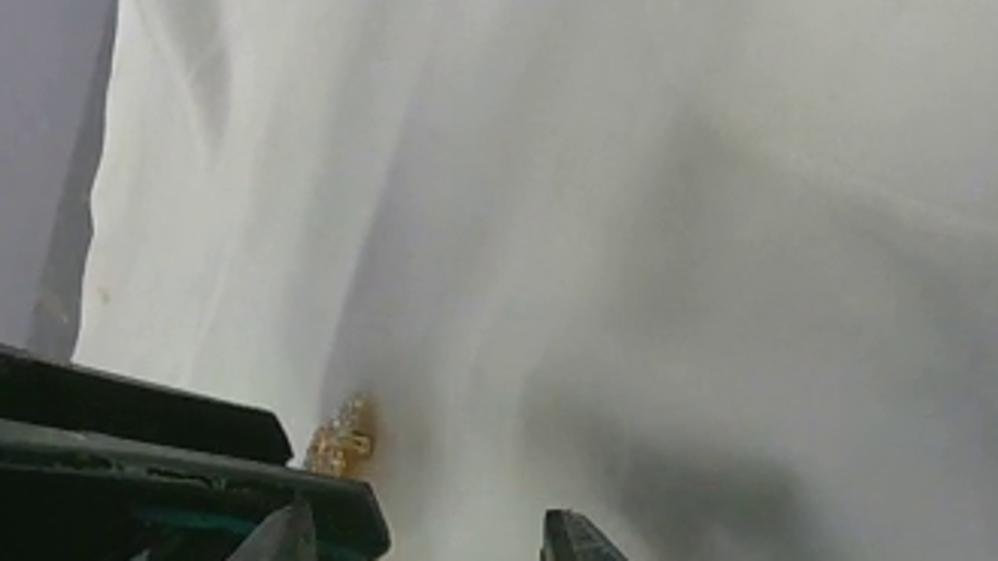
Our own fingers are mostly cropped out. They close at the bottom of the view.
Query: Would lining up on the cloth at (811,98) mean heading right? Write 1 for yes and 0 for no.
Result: 1
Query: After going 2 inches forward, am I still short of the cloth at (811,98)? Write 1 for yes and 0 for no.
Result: 0
